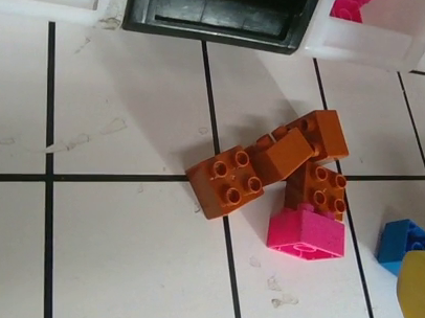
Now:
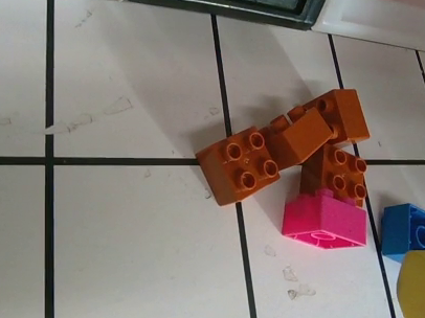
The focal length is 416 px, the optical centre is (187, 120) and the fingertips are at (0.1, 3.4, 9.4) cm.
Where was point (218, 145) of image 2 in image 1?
[206, 163]
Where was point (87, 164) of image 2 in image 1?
[84, 181]
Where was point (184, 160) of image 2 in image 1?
[175, 176]
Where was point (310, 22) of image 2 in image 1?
[293, 47]
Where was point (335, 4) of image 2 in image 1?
[316, 31]
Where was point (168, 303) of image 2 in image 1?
[158, 310]
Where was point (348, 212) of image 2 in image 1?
[327, 226]
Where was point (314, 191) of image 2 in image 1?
[296, 206]
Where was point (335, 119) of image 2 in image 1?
[316, 138]
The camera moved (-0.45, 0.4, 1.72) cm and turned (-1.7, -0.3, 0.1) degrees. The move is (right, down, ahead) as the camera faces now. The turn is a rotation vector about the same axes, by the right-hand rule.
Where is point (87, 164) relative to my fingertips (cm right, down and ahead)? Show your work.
In image 1: (84, 181)
Lens distortion: small
Corrected for the turn = (84, 181) rotated by (1.7, 0.3, -0.1) degrees = (87, 169)
Parallax in y = 169 - 164 = 5 px, too small to triangulate
Depth by eye ≈ 19.8 cm
Right of the camera = (x - centre x) * depth / focal length = (87 - 187) * 19.8 / 416 = -4.8 cm
Down from the camera = (y - centre y) * depth / focal length = (164 - 120) * 19.8 / 416 = 2.1 cm
From the fingertips = (right, down, depth) - fingertips = (-4.8, 2.1, 19.8) - (0.1, 3.4, 9.4) = (-4.9, -1.3, 10.4) cm
If I closed now, would that point be between the fingertips? no
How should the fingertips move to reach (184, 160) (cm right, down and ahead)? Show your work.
In image 1: (175, 176)
Lens distortion: small
Corrected for the turn = (175, 176) rotated by (1.7, 0.3, -0.1) degrees = (177, 163)
Parallax in x = 177 - 184 = -7 px, too small to triangulate
Depth by eye ≈ 22.2 cm
Right of the camera = (x - centre x) * depth / focal length = (184 - 187) * 22.2 / 416 = -0.2 cm
Down from the camera = (y - centre y) * depth / focal length = (160 - 120) * 22.2 / 416 = 2.1 cm
From the fingertips = (right, down, depth) - fingertips = (-0.2, 2.1, 22.2) - (0.1, 3.4, 9.4) = (-0.3, -1.3, 12.8) cm
If I closed now, would that point be between the fingertips? no
